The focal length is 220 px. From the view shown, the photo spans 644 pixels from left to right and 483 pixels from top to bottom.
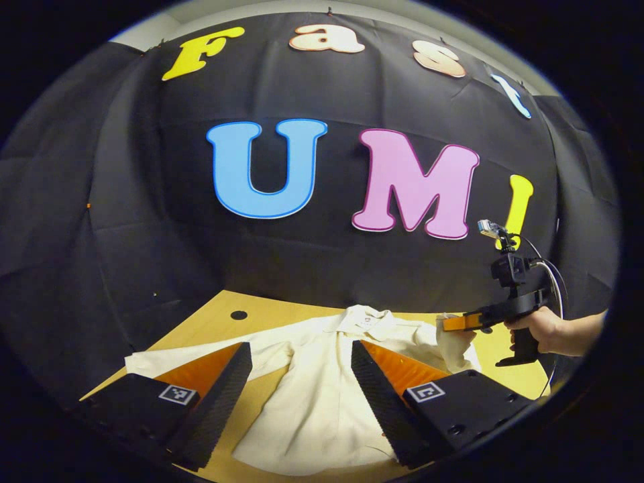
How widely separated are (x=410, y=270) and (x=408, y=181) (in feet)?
0.95

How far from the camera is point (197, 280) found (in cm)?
70.7

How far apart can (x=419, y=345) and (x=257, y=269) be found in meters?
0.56

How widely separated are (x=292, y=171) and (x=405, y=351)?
616 millimetres

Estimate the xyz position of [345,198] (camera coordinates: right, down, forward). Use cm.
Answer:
(6.3, -12.7, 54.4)

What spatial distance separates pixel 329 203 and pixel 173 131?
1.922 feet

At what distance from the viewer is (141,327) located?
57.0 cm

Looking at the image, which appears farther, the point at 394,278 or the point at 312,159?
the point at 394,278

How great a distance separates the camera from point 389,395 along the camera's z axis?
0.07 meters

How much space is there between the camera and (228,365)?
99 millimetres

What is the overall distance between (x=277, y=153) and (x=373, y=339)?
62.4 cm

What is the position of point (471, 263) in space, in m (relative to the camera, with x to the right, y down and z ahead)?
(0.485, 0.076, 0.567)

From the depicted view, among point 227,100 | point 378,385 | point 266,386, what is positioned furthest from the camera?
point 227,100

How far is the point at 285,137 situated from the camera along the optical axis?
0.50 meters

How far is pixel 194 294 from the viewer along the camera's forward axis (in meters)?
0.73

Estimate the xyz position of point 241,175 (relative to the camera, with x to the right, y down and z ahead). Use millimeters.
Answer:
(-218, -209, 535)

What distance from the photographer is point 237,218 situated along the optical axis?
23.45 inches

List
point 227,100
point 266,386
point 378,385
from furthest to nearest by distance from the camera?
point 227,100
point 266,386
point 378,385

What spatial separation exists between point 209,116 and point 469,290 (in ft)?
3.42

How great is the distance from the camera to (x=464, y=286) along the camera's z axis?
59.1 centimetres

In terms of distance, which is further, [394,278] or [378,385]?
[394,278]

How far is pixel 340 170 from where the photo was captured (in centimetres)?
52.0

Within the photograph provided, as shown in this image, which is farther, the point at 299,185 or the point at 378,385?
the point at 299,185
